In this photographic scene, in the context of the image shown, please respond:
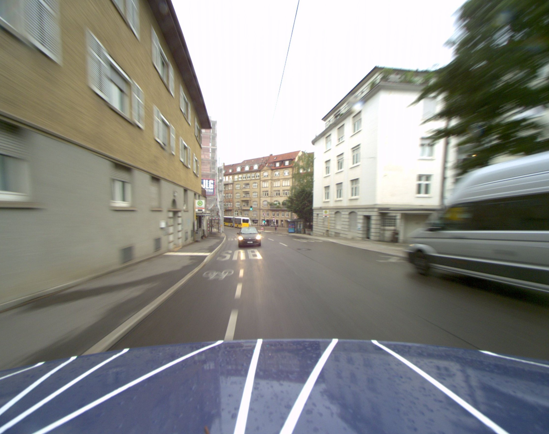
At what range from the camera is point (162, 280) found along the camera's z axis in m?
6.37

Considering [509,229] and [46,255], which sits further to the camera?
[509,229]

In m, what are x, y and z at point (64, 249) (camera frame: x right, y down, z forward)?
(-4.81, 0.74, 4.75)

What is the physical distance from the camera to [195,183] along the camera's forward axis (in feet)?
61.2

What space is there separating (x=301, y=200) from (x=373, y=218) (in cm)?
1990

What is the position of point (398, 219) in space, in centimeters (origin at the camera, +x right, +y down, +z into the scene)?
(1105, 24, 2094)

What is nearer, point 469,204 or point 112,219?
point 469,204

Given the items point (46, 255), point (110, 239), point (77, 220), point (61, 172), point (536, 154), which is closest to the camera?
point (46, 255)

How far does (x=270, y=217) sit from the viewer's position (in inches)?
3111

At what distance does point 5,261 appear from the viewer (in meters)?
3.51

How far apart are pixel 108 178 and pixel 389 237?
70.0ft

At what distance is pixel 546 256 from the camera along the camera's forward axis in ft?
13.8

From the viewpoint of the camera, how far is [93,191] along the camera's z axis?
577cm

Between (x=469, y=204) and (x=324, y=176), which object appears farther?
(x=324, y=176)

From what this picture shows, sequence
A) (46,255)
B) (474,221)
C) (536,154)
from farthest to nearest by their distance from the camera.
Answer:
(536,154), (474,221), (46,255)

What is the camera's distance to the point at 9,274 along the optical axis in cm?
357

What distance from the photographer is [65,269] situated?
4.74m

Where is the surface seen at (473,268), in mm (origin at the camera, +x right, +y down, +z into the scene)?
(4583, 1213, 5453)

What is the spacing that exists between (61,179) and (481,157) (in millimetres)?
13206

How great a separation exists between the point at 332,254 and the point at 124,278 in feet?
31.0

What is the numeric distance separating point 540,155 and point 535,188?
17.1ft

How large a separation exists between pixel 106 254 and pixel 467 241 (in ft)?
31.6

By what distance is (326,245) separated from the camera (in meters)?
16.9
